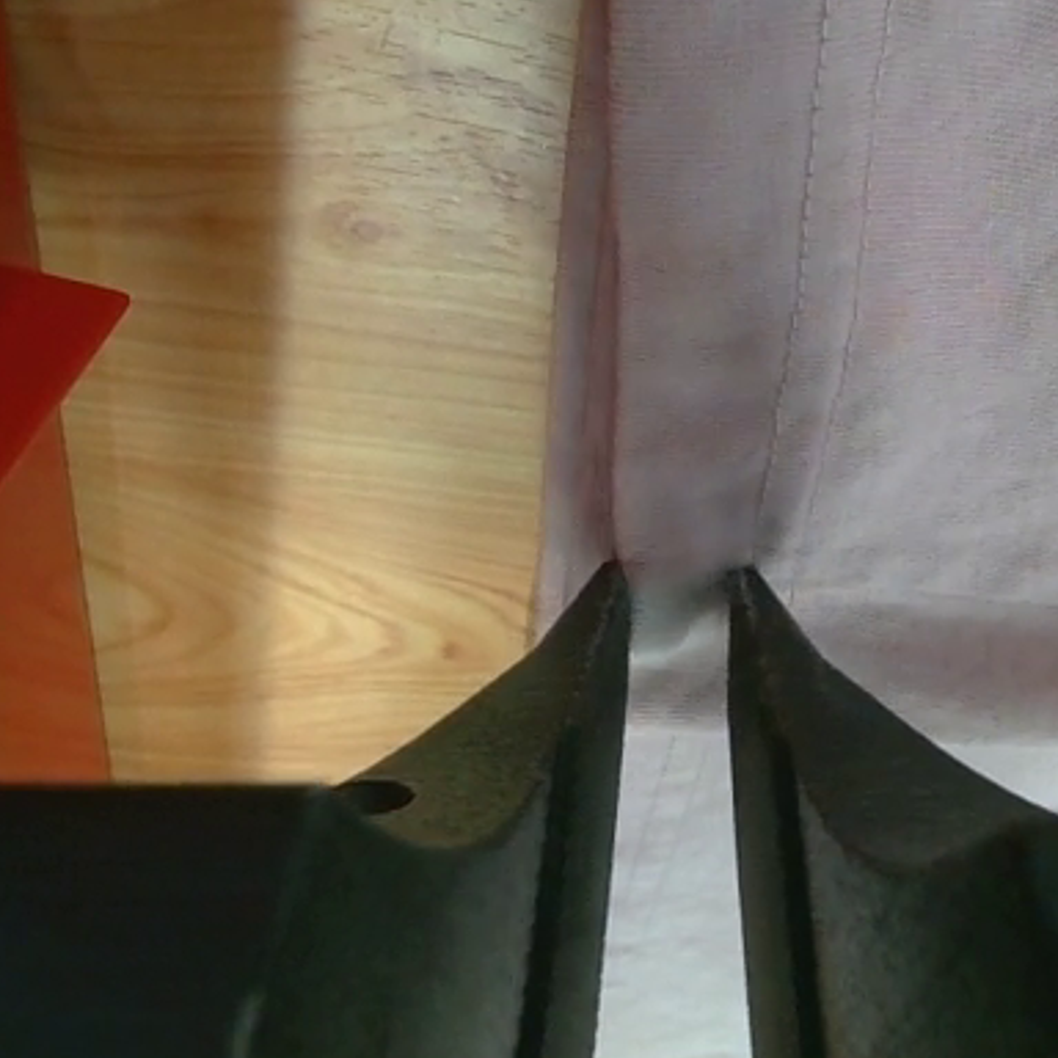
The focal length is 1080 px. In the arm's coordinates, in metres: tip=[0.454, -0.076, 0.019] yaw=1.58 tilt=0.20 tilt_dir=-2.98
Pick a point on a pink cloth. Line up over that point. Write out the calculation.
Pink cloth: pixel (1056, 216)
Spot straight below the gripper: (677, 593)
Offset right in the image: about 0.040 m
Offset up in the image: about 0.058 m
Image right, in the arm's axes = (cos(yaw), sin(yaw)) = (cos(1.58), sin(1.58)) = (-0.009, 1.000)
Image up, in the arm's axes = (-sin(yaw), cos(yaw)) = (-1.000, -0.009)
Move = offset right * image right + offset up * image up = 0.040 * (-0.009, 1.000) + 0.058 * (-1.000, -0.009) = (-0.058, 0.039) m
Target = tip + move = (0.454, -0.076) + (-0.058, 0.039) = (0.396, -0.037) m
Distance to move = sqrt((-0.058)^2 + 0.039^2) = 0.070 m
Lined up already (within 0.02 m)? 0.070 >= 0.02, so no
